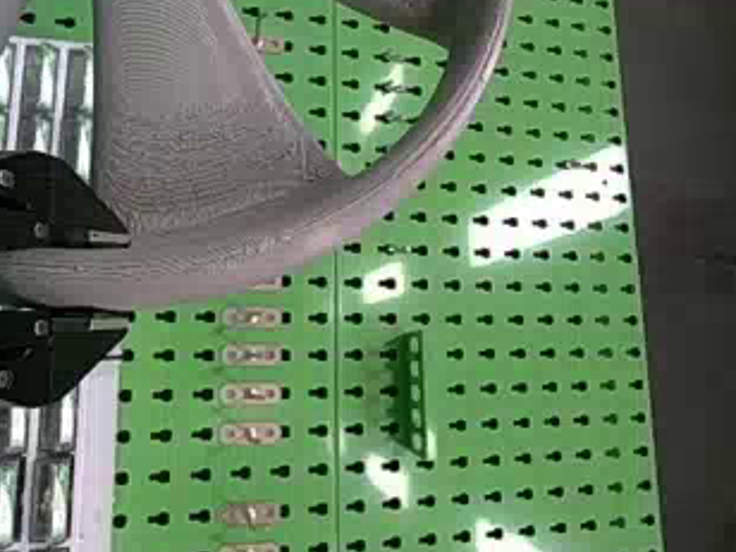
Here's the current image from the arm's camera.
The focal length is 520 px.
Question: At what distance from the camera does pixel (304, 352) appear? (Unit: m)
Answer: approx. 0.690m

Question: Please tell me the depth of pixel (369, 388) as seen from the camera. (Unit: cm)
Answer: approx. 70.6cm

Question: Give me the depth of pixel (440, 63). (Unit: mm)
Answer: approx. 815mm

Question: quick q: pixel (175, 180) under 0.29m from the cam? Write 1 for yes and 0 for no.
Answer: 1

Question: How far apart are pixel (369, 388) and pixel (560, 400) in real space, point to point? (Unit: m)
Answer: approx. 0.293m

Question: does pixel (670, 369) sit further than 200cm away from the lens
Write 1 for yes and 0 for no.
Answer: 0

